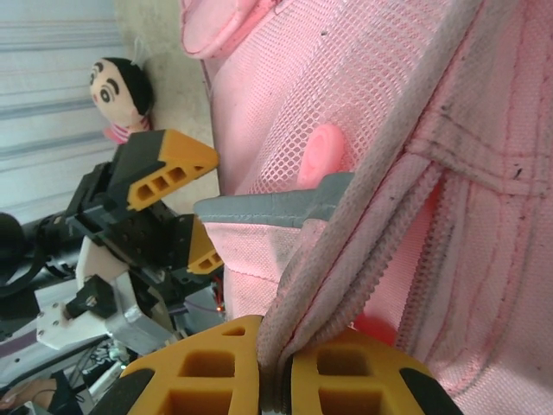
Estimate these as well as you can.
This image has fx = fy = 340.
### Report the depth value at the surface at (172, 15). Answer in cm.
44.3

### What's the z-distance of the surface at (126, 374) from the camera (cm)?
6.1

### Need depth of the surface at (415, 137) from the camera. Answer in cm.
7.0

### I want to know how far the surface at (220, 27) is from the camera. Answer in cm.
20.1

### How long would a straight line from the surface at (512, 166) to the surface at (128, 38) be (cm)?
70.4

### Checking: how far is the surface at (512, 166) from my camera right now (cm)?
8.7

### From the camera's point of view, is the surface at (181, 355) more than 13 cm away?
no

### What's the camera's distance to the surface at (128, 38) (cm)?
62.9

